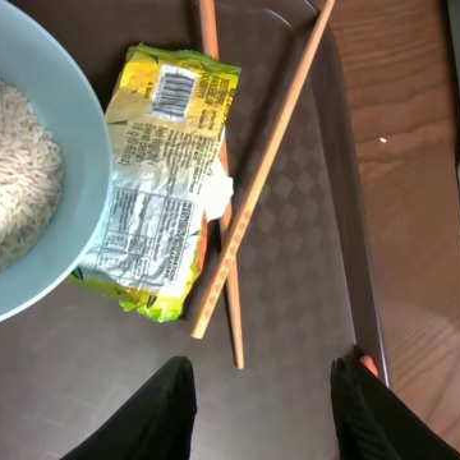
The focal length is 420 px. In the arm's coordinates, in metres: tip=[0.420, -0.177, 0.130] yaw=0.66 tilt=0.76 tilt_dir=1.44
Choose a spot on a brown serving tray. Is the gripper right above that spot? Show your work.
Brown serving tray: pixel (36, 376)
Going straight down, the gripper lands at: (112, 307)
Gap right in the picture ≈ -0.033 m
Gap up in the picture ≈ -0.029 m
Picture right, in the arm's axes = (cos(yaw), sin(yaw)) = (cos(0.66), sin(0.66)) = (0.790, 0.613)
Picture up, in the arm's axes = (-sin(yaw), cos(yaw)) = (-0.613, 0.790)
Move = gap right × picture right + gap up × picture up = -0.033 × (0.790, 0.613) + (-0.029) × (-0.613, 0.790) = (-0.008, -0.043) m
Goal = tip + move = (0.420, -0.177) + (-0.008, -0.043) = (0.412, -0.220) m
Distance to move = √((-0.008)² + (-0.043)²) = 0.044 m
Lined up (within 0.02 m)? 0.044 ≥ 0.02, so no
